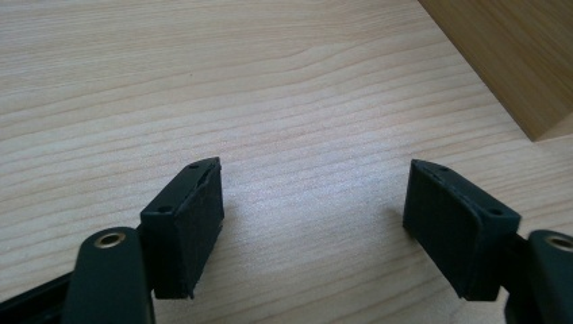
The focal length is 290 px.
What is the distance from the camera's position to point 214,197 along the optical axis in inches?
3.43

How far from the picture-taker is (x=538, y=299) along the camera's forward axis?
5.0 cm

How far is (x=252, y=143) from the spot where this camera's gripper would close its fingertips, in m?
0.031

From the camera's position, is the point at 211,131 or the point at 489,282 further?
the point at 211,131

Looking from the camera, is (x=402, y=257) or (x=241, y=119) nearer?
(x=402, y=257)

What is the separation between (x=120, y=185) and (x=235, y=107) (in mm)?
57

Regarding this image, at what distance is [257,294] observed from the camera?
0.314 feet

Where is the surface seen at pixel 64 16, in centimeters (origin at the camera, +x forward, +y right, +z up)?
(16.4, -12.5, 8.2)

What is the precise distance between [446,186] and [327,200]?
4.7cm

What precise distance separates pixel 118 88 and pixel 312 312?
12.9cm

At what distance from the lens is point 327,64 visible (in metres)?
0.148

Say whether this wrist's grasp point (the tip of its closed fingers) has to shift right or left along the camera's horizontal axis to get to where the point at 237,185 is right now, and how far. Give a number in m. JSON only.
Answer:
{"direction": "left", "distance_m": 0.029}

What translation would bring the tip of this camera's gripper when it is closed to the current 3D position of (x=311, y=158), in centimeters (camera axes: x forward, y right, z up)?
(0.7, 0.1, 0.9)

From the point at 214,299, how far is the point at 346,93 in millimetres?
102

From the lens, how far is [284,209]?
0.361 ft

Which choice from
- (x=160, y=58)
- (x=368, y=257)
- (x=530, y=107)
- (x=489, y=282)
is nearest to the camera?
(x=489, y=282)

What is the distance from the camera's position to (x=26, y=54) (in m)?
0.149

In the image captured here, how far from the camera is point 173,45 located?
0.153 m

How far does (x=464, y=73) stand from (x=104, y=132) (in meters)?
0.172

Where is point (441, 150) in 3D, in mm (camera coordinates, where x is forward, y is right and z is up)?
(124, 65, 5)

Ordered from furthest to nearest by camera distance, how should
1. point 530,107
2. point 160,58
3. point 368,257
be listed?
point 160,58, point 530,107, point 368,257

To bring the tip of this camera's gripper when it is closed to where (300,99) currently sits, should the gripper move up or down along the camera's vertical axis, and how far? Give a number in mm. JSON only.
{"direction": "up", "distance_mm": 37}

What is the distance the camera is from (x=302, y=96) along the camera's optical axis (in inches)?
5.40

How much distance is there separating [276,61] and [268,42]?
0.59 inches

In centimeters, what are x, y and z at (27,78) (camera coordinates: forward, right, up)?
(14.0, -12.5, 4.0)

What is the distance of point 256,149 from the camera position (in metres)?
0.123

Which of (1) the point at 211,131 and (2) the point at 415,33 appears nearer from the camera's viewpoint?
(1) the point at 211,131
